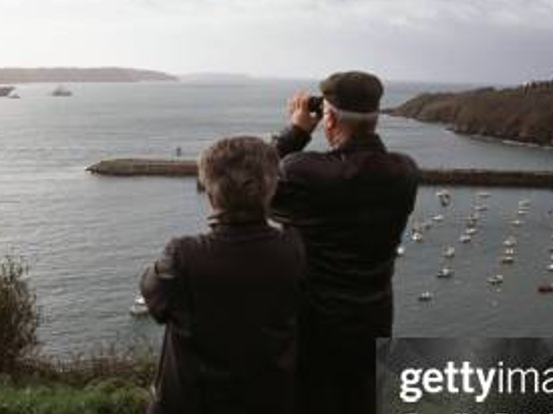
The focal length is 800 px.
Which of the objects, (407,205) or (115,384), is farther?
(115,384)

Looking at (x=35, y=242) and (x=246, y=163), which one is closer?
(x=246, y=163)

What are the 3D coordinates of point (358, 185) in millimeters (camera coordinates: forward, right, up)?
(3121, 320, 80)

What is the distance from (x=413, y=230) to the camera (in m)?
44.8

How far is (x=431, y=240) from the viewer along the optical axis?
1694 inches

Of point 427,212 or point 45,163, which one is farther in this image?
point 45,163

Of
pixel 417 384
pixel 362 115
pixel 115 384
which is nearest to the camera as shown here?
pixel 362 115

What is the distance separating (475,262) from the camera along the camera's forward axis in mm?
37698

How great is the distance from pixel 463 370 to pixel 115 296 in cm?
2532

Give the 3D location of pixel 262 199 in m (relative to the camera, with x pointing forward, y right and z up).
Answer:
(2.63, -0.05, 0.02)

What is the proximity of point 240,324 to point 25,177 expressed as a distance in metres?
62.6

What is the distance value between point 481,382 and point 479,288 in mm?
29346

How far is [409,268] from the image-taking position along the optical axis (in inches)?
1428

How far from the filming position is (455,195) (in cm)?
6046

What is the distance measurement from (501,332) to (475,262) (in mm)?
11178

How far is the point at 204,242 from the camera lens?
8.46ft

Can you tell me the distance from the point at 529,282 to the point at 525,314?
558cm

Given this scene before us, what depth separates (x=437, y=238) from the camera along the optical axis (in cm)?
4367

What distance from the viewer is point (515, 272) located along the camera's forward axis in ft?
119

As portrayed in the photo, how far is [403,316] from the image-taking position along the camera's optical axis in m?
27.9

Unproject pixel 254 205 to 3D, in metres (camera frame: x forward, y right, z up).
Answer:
(2.63, -0.07, 0.00)

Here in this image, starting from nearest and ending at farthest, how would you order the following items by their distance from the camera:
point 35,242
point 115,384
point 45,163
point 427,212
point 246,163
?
point 246,163 → point 115,384 → point 35,242 → point 427,212 → point 45,163

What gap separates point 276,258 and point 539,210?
181 ft
